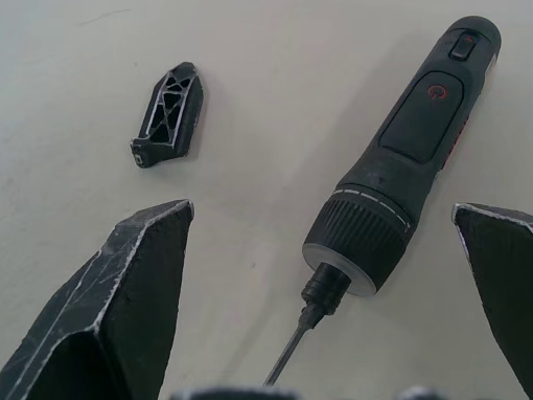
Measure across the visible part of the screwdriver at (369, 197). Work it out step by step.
Actual size ≈ 3.2 cm
Edges: (340, 181), (416, 224)
Apparent size = sqrt((416 - 340)^2 + (224 - 181)^2) = 87 px
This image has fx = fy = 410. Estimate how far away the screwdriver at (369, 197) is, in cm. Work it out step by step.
Depth = focal length * actual size / apparent size = 410 * 3.2 / 87 = 15.1 cm
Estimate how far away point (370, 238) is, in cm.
13.8
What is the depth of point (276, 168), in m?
0.201
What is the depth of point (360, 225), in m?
0.140
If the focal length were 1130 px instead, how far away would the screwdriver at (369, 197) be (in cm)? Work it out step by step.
Depth = focal length * actual size / apparent size = 1130 * 3.2 / 87 = 41.6 cm
